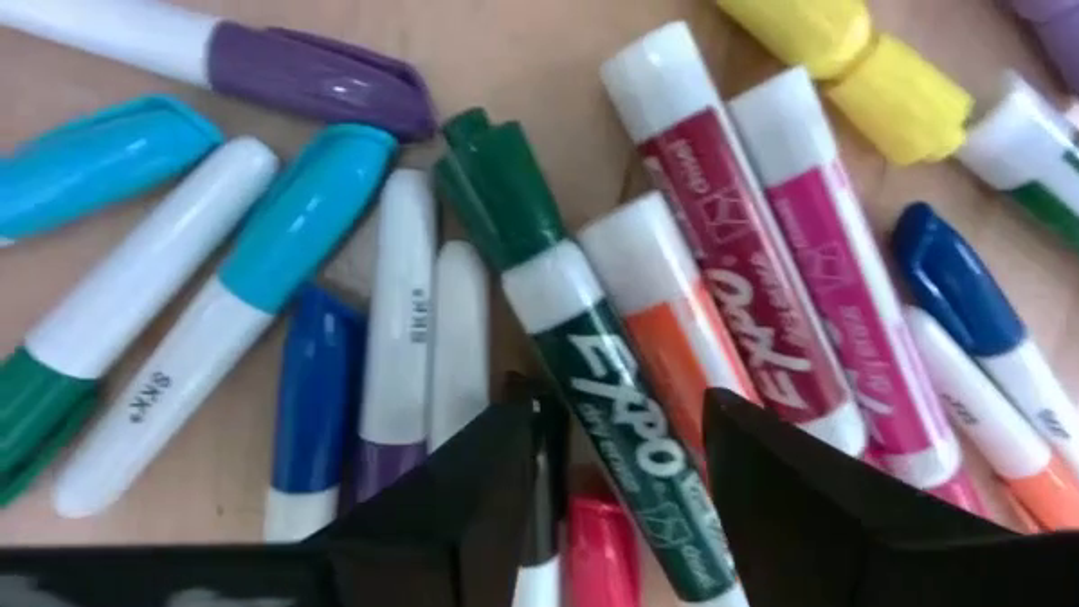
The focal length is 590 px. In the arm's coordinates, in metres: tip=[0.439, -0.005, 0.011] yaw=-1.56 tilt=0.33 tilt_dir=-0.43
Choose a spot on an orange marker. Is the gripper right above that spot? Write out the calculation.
Orange marker: pixel (634, 245)
Going straight down, the gripper lands at: (629, 423)
Offset right in the image ≈ -0.001 m
Offset up in the image ≈ 0.032 m
Image right, in the arm's axes = (cos(yaw), sin(yaw)) = (cos(-1.56), sin(-1.56)) = (0.011, -1.000)
Image up, in the arm's axes = (-sin(yaw), cos(yaw)) = (1.000, 0.011)
Move = offset right * image right + offset up * image up = -0.001 * (0.011, -1.000) + 0.032 * (1.000, 0.011) = (0.032, 0.001) m
New position = tip + move = (0.439, -0.005) + (0.032, 0.001) = (0.471, -0.004) m
Distance to move = sqrt(0.032^2 + 0.001^2) = 0.032 m
Lined up (within 0.02 m)? 0.032 >= 0.02, so no
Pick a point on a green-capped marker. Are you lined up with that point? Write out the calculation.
Green-capped marker: pixel (490, 181)
Going straight down, the gripper lands at: (629, 423)
Offset right in the image ≈ -0.026 m
Offset up in the image ≈ 0.042 m
Image right, in the arm's axes = (cos(yaw), sin(yaw)) = (cos(-1.56), sin(-1.56)) = (0.011, -1.000)
Image up, in the arm's axes = (-sin(yaw), cos(yaw)) = (1.000, 0.011)
Move = offset right * image right + offset up * image up = -0.026 * (0.011, -1.000) + 0.042 * (1.000, 0.011) = (0.042, 0.026) m
New position = tip + move = (0.439, -0.005) + (0.042, 0.026) = (0.481, 0.021) m
Distance to move = sqrt(0.042^2 + 0.026^2) = 0.049 m
Lined up (within 0.02 m)? 0.049 >= 0.02, so no
